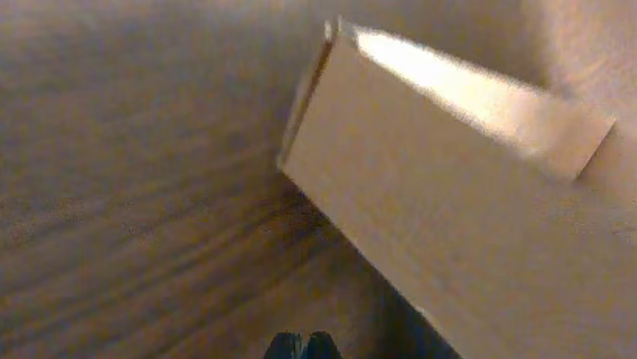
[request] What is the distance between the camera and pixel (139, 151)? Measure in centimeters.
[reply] 11.6 centimetres.
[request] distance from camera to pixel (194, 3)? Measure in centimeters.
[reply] 13.6 centimetres.
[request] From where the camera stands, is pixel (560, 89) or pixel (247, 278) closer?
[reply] Pixel (247, 278).
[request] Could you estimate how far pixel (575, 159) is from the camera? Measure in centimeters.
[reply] 25.4 centimetres.
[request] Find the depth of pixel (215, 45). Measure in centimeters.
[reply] 13.8 centimetres.
